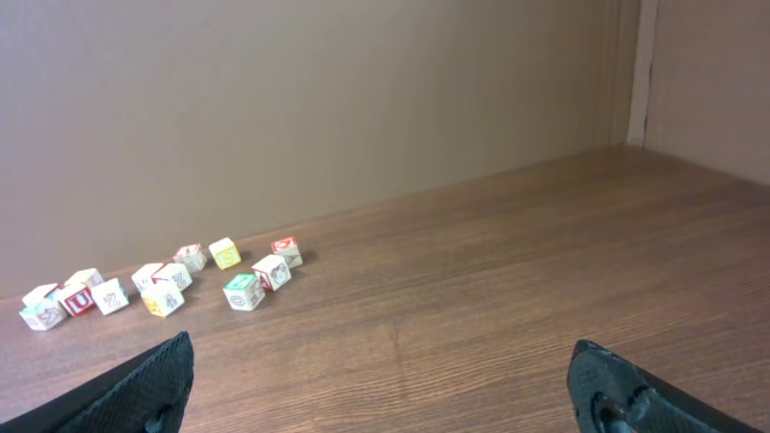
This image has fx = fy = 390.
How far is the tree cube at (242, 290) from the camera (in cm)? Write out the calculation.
Real size ≈ 4.4 cm
Opposite edges: (236, 274), (251, 310)
Size in the image = √((251 - 236)² + (310 - 274)²) = 39 px
Depth = focal length · real size / size in the image = 390 · 4.4 / 39 = 44.0 cm
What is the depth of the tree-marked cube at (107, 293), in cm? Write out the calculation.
Real size ≈ 3.7 cm
Opposite edges: (103, 284), (116, 310)
Size in the image = √((116 - 103)² + (310 - 284)²) = 29 px
Depth = focal length · real size / size in the image = 390 · 3.7 / 29 = 49.8 cm
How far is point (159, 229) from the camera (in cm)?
59.9
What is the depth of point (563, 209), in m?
0.501
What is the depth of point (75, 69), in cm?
49.4
